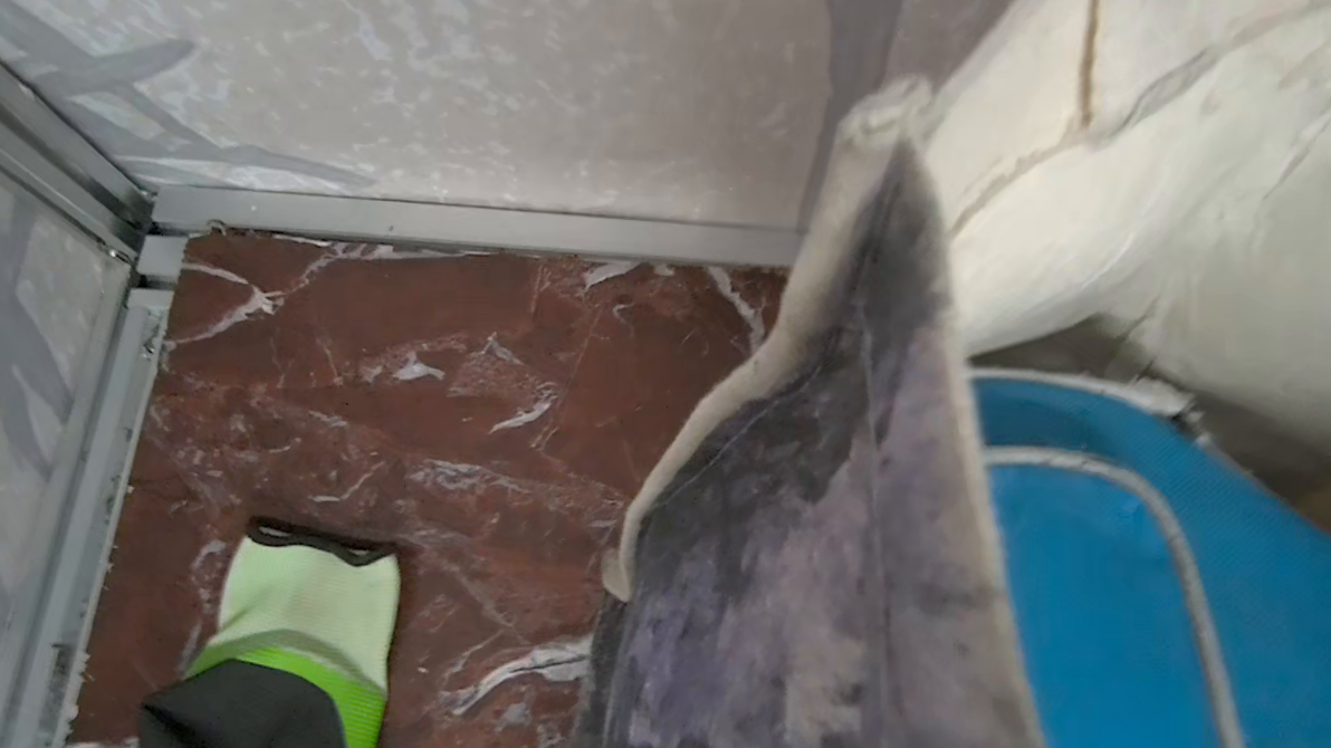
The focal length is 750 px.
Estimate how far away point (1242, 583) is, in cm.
18.8
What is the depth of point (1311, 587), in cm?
19.0
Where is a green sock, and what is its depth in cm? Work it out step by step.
Position in the image: (307, 588)
Opposite edges: (210, 639), (385, 683)
Span in pixels = √((385 − 210)² + (683 − 639)²) = 180 px
Actual span ≈ 8.0 cm
Distance from the camera = focal length × actual span ÷ span in pixels = 750 × 8.0 ÷ 180 = 33.3 cm
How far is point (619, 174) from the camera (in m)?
0.395
